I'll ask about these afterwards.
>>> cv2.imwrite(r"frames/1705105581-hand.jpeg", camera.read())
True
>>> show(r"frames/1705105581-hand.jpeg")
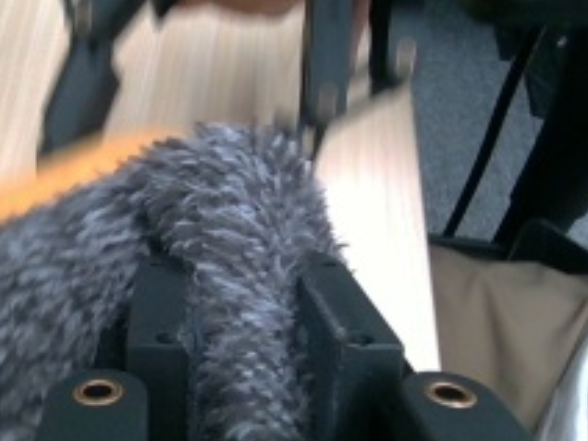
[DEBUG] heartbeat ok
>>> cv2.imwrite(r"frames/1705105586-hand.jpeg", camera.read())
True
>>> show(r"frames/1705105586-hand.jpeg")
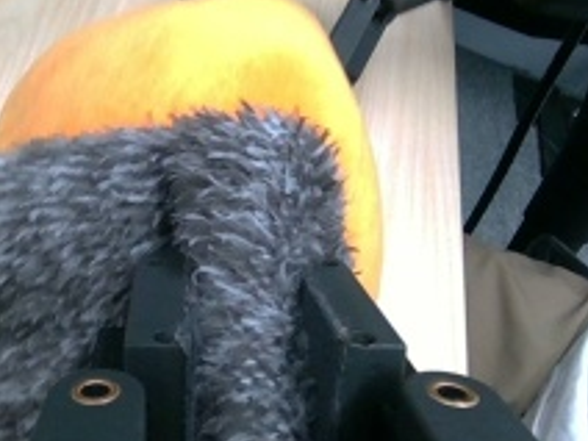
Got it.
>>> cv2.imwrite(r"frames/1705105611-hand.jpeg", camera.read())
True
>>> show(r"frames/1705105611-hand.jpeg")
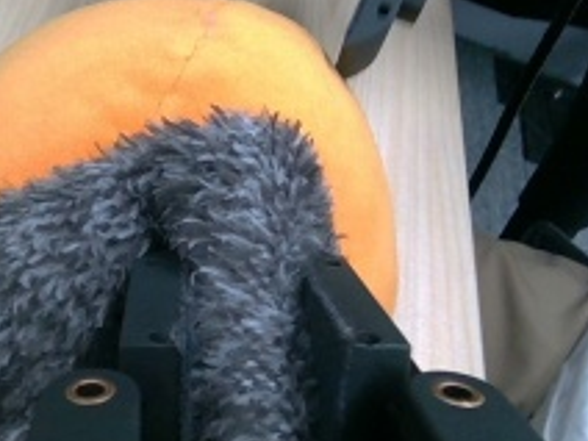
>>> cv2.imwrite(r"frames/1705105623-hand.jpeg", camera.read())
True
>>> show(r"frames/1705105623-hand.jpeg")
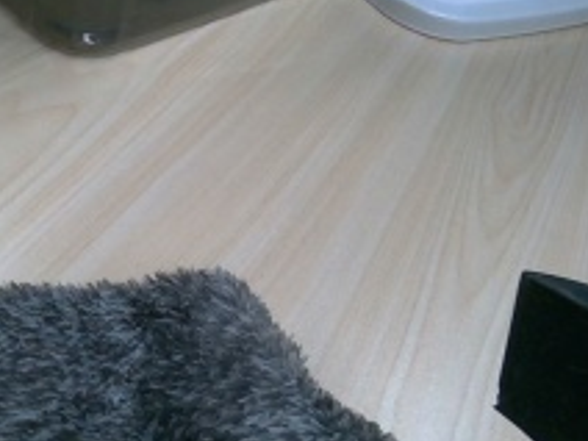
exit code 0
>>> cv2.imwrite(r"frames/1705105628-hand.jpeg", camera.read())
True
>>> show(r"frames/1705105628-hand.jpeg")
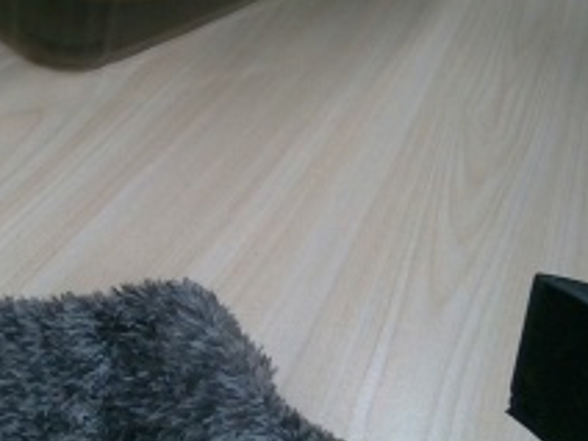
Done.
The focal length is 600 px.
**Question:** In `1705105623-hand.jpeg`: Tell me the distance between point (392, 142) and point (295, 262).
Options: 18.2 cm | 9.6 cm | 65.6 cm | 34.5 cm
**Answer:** 9.6 cm

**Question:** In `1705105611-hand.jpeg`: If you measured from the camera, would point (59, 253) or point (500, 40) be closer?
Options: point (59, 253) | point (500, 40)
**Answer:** point (59, 253)

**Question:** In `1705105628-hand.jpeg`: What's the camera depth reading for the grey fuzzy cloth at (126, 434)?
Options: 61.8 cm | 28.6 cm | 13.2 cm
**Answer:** 13.2 cm

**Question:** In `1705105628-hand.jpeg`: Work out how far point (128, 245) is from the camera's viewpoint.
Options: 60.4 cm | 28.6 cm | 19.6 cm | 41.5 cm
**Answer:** 19.6 cm

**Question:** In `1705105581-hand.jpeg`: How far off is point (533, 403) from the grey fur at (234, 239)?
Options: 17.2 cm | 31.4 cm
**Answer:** 31.4 cm

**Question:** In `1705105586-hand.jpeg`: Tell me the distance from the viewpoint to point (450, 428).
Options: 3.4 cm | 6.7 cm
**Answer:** 6.7 cm

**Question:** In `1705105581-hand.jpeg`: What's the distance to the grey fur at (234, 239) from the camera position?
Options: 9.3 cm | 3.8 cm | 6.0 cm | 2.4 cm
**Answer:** 9.3 cm

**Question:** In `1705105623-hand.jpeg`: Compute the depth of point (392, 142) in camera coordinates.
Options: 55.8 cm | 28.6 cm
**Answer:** 28.6 cm

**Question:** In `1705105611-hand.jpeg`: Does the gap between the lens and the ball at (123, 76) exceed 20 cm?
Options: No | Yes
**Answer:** No

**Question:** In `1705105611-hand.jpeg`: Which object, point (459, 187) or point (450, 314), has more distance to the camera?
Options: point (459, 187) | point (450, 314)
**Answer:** point (459, 187)

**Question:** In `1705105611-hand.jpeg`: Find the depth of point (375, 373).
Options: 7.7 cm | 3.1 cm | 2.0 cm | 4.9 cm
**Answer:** 7.7 cm

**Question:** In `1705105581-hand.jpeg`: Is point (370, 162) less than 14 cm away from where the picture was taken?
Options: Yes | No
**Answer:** No

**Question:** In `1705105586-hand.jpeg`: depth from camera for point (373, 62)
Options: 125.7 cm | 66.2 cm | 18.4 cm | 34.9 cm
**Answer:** 34.9 cm

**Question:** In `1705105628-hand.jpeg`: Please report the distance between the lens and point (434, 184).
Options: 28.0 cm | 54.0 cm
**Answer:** 28.0 cm

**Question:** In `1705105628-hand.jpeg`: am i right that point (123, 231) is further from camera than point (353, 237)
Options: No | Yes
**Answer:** No

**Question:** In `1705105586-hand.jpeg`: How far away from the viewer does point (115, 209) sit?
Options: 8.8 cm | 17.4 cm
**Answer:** 8.8 cm

